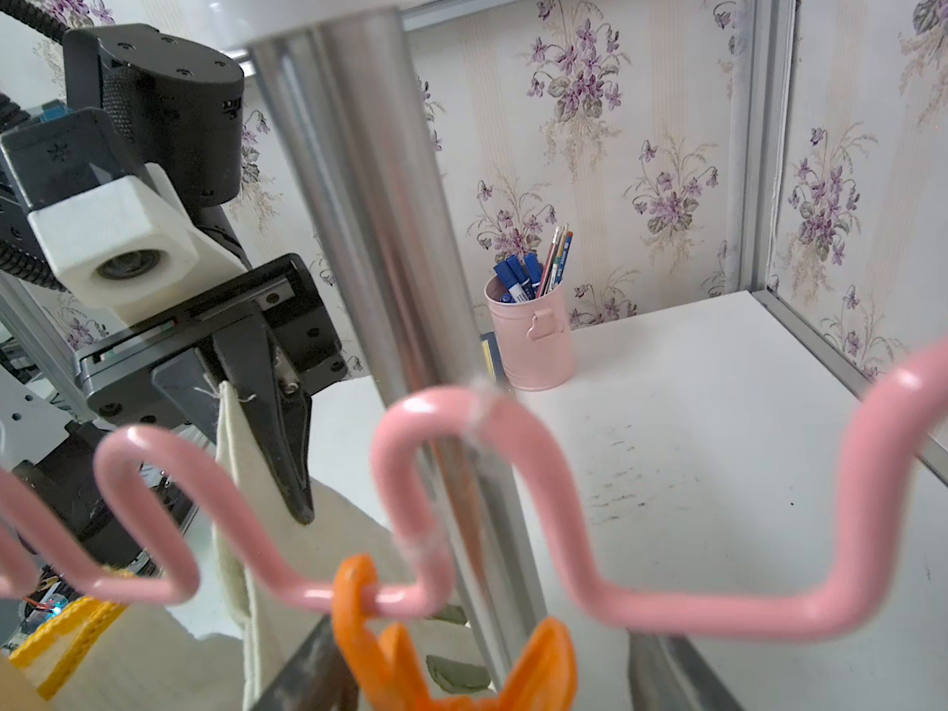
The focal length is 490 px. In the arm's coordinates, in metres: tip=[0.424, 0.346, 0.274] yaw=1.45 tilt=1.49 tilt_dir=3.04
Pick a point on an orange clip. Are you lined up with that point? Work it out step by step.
Orange clip: at (456, 703)
Spot straight below the gripper: (489, 623)
Error right in the picture ≈ -0.007 m
Error up in the picture ≈ -0.011 m
Picture right, in the arm's axes = (cos(yaw), sin(yaw)) = (cos(1.45), sin(1.45)) = (0.121, 0.993)
Picture up, in the arm's axes = (-sin(yaw), cos(yaw)) = (-0.993, 0.121)
Move = error right * picture right + error up * picture up = -0.007 * (0.121, 0.993) + (-0.011) * (-0.993, 0.121) = (0.010, -0.008) m
Target = tip + move = (0.424, 0.346) + (0.010, -0.008) = (0.434, 0.338) m
Distance to move = sqrt(0.010^2 + (-0.008)^2) = 0.013 m
Lined up (within 0.02 m)? 0.013 < 0.02, so yes
